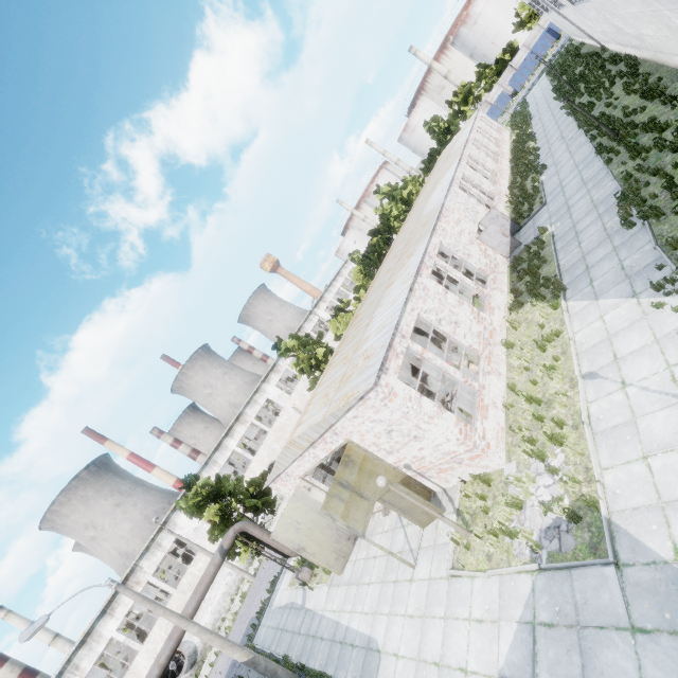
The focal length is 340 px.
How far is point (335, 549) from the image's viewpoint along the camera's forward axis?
16328 mm

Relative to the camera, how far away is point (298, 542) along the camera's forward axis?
16.0m

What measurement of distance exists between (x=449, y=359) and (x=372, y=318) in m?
5.97

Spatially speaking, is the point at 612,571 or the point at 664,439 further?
the point at 664,439

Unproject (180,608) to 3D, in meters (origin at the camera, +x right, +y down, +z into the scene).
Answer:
(-14.33, 24.39, 30.67)

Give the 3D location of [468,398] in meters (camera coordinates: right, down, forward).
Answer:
(5.13, 2.36, 13.39)

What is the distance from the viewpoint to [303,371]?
1218 inches

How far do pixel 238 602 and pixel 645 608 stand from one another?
114 ft

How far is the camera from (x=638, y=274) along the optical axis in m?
10.2

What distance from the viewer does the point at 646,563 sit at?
612cm

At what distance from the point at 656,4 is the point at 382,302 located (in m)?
12.1

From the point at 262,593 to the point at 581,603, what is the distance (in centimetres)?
2629

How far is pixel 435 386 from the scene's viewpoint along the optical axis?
61.2 feet

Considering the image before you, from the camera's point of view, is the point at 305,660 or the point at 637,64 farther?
the point at 637,64

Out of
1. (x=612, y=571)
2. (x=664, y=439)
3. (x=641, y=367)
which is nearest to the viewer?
(x=612, y=571)

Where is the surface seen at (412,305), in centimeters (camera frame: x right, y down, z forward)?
(292, -132, 1342)

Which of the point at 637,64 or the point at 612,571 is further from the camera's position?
the point at 637,64

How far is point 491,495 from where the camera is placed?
10484 mm

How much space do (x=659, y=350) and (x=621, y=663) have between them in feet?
21.4

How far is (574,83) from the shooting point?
27.7 meters

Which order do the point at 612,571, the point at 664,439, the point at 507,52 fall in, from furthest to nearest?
the point at 507,52 → the point at 664,439 → the point at 612,571

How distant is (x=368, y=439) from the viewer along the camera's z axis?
40.6ft

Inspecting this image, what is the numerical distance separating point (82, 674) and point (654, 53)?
53.0 meters
